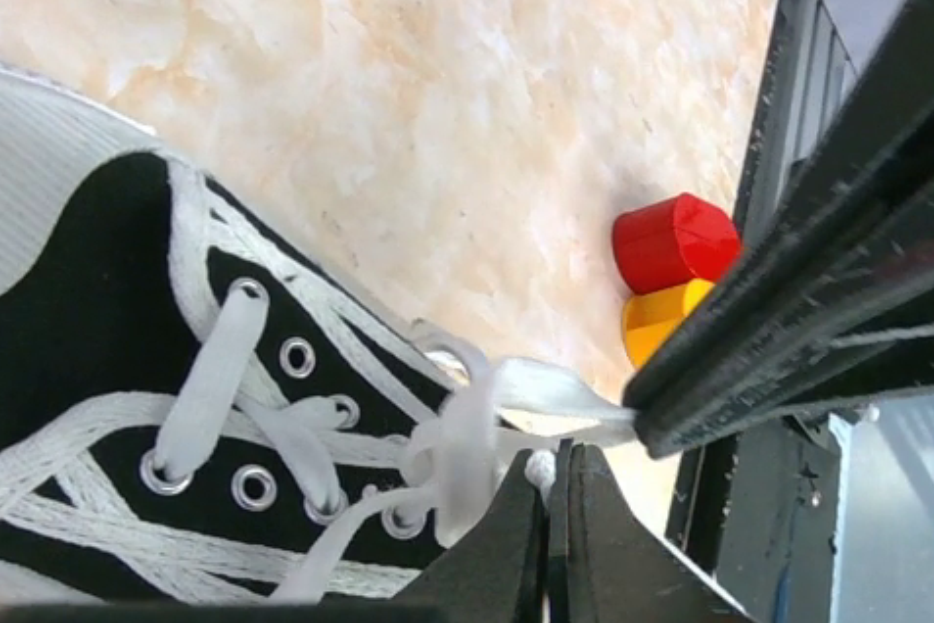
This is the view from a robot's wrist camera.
the red plastic cylinder located at column 672, row 238 physical width:
36 mm
deeper object, the red plastic cylinder located at column 672, row 238 vs the sneaker located at column 73, row 400:
the red plastic cylinder
